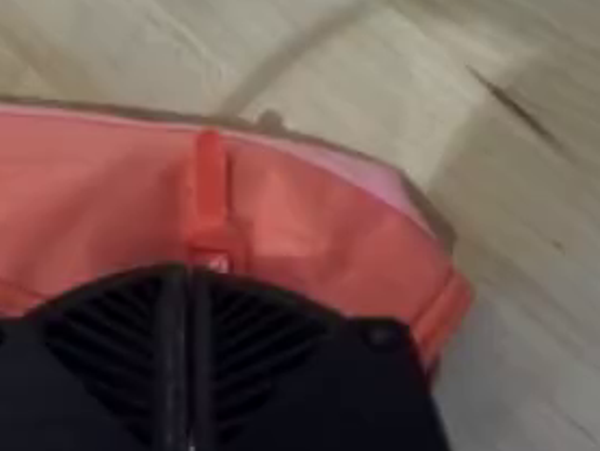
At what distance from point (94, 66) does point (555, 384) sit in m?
0.182

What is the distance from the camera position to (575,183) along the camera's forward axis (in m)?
0.246

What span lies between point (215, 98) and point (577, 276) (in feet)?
0.406

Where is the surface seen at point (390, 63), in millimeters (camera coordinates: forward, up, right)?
(248, 49, 27)

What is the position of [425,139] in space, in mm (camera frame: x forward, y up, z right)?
(251, 26, 37)

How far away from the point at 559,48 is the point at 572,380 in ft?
0.330

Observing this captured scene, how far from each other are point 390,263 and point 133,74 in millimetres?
111

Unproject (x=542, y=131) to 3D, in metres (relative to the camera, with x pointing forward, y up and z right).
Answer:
(0.244, 0.028, 0.069)

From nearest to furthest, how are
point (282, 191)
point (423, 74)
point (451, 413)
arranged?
point (282, 191)
point (423, 74)
point (451, 413)

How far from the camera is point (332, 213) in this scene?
22.2 cm

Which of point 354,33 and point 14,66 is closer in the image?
point 354,33

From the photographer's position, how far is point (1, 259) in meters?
0.198

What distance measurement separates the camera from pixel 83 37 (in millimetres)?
265

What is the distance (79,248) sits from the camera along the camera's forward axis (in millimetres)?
205

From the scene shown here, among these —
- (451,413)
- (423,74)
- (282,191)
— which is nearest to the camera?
(282,191)

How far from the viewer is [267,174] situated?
8.82 inches

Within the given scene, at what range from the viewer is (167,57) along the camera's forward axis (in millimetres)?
261

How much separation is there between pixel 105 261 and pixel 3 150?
51mm

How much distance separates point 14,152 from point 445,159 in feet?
0.426

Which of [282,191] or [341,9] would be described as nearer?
[282,191]

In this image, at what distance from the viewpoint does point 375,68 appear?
0.816 ft

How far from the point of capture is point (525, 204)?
0.250m

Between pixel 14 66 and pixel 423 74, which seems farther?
pixel 14 66
